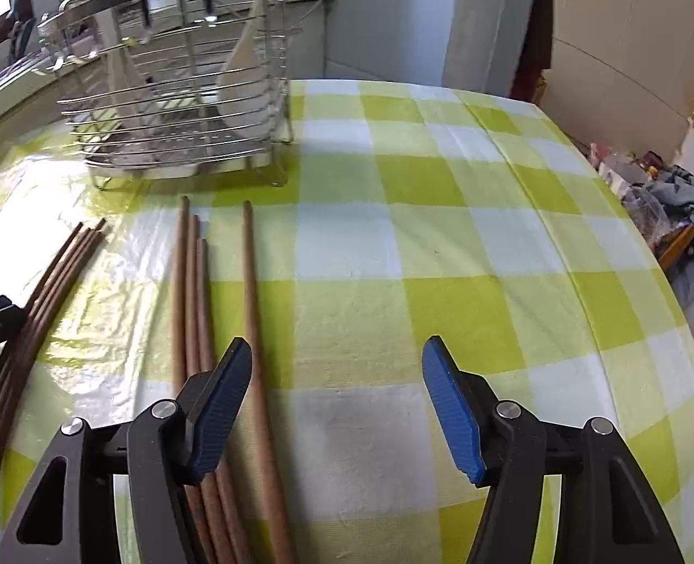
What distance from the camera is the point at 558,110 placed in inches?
65.89

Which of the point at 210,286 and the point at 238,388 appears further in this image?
the point at 210,286

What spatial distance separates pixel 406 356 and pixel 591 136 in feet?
7.681

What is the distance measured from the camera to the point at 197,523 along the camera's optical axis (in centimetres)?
9.7

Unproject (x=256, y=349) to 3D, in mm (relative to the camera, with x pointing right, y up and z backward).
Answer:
(-41, -31, -146)

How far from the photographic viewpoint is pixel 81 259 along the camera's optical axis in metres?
0.166

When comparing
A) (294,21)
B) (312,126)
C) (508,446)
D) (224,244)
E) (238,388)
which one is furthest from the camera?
(294,21)

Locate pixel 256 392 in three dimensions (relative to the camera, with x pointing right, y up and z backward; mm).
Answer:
(-39, -48, -136)

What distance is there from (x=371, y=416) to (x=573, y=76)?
2.342m

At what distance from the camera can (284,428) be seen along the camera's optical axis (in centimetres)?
12.9

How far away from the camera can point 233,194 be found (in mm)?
208

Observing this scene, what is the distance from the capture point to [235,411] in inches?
3.72

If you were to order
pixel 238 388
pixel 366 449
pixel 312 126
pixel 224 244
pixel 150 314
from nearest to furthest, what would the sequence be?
pixel 238 388, pixel 366 449, pixel 150 314, pixel 224 244, pixel 312 126

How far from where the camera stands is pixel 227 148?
0.184 metres

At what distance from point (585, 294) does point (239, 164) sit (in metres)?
0.235

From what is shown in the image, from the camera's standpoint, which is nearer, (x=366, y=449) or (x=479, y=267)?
(x=366, y=449)

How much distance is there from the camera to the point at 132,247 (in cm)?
17.8

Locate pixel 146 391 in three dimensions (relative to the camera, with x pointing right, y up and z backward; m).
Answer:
(-0.093, -0.053, -0.130)

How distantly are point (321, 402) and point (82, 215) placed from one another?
222 millimetres

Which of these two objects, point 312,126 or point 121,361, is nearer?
point 121,361

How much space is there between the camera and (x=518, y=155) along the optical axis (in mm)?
262

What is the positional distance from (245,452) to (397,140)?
24.6cm

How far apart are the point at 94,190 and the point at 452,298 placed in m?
0.278
